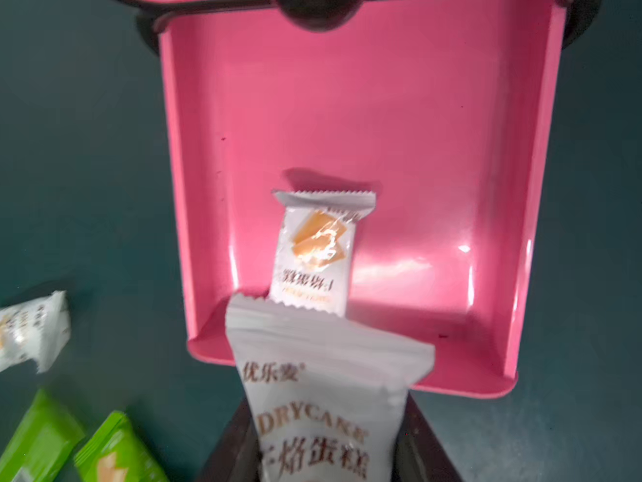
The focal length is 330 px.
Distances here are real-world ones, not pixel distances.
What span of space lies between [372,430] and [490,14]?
0.539 feet

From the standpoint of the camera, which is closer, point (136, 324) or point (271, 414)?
point (271, 414)

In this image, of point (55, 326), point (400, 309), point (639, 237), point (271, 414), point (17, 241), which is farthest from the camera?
point (17, 241)

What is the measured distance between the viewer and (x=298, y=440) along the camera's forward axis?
0.242 ft

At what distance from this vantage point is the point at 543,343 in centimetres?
21.5

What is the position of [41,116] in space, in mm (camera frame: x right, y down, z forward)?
(-253, -105, 288)

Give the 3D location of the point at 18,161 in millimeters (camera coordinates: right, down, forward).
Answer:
(-272, -67, 288)

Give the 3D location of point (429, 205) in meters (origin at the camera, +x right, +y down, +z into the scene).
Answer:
(0.058, -0.018, 0.173)

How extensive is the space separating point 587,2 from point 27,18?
43.5 cm

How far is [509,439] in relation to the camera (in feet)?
0.705

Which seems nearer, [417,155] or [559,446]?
[417,155]

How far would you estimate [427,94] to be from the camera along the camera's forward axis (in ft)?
0.526

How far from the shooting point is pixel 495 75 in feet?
0.501

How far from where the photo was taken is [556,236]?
0.218 m

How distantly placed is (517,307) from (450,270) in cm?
3.8

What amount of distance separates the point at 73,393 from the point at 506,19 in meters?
0.367

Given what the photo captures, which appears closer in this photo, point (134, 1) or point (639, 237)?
point (134, 1)

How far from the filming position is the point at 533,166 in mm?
134

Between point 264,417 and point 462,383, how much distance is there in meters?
0.115

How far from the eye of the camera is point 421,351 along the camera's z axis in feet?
0.278

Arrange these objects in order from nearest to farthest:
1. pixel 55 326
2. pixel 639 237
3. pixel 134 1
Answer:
pixel 134 1
pixel 639 237
pixel 55 326

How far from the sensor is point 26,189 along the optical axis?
28.5cm

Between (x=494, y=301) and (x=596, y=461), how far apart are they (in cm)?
13.1
